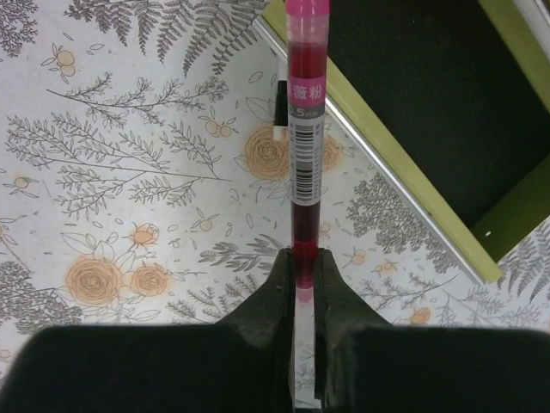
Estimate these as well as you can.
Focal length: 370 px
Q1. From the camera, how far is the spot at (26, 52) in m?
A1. around 0.263 metres

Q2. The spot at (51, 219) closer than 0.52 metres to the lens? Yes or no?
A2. yes

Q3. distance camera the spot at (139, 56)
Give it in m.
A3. around 0.270 metres

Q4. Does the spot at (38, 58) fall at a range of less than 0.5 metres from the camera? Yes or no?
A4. yes

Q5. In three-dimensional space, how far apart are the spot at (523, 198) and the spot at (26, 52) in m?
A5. around 0.384 metres

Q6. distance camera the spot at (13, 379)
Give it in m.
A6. around 0.033 metres

